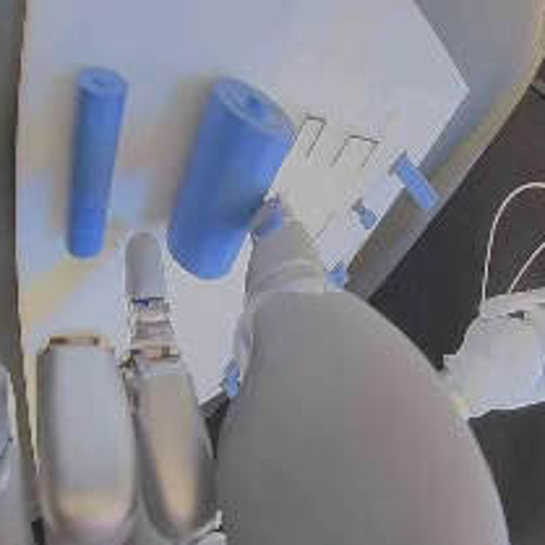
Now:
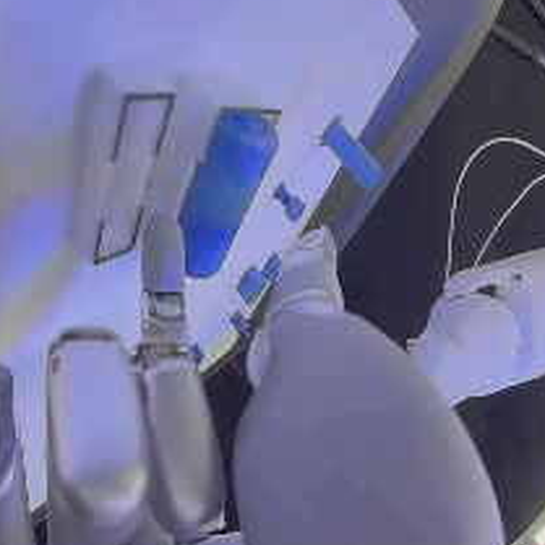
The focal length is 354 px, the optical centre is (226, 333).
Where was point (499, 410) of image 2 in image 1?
[522, 448]
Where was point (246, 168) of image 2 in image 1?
moved
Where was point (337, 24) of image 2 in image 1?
[415, 79]
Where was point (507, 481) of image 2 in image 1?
[524, 523]
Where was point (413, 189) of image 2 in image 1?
[454, 224]
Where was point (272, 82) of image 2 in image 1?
[370, 116]
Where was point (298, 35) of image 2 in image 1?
[391, 85]
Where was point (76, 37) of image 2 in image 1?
[286, 66]
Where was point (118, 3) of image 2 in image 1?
[309, 52]
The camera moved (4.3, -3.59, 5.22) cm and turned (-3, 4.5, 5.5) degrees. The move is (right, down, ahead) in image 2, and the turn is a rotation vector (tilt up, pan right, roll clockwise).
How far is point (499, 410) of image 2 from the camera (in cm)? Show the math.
Match in image 1: (522, 448)
Lens distortion: too large to triangulate
Depth by eye ≈ 78.0 cm
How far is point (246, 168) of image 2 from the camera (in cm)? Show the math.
Match in image 1: it moved, so can't triangulate
Depth by eye ≈ 12.0 cm
